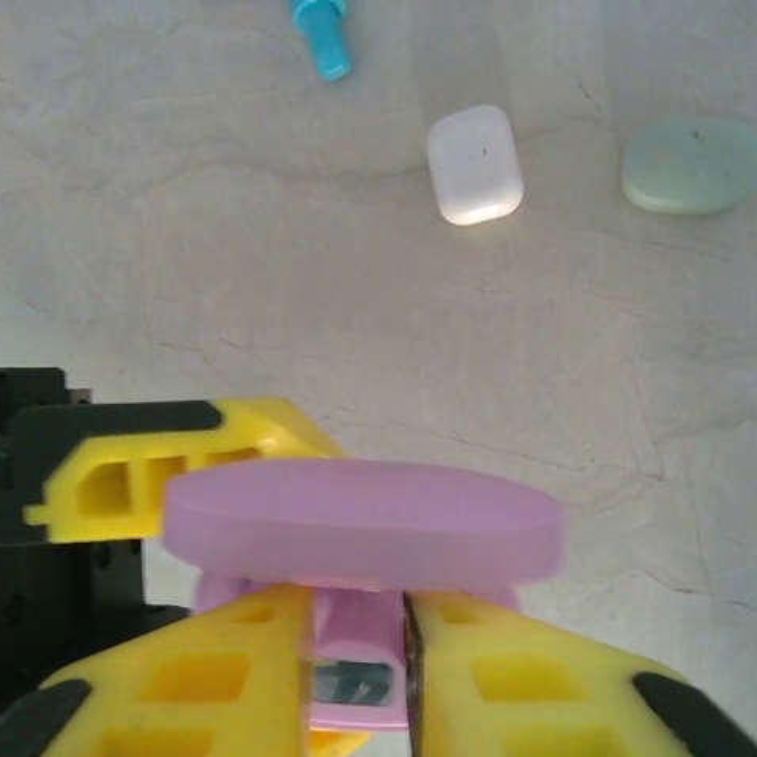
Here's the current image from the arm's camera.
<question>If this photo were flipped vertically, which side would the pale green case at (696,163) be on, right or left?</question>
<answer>right</answer>
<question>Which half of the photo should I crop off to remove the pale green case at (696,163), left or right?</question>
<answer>right</answer>
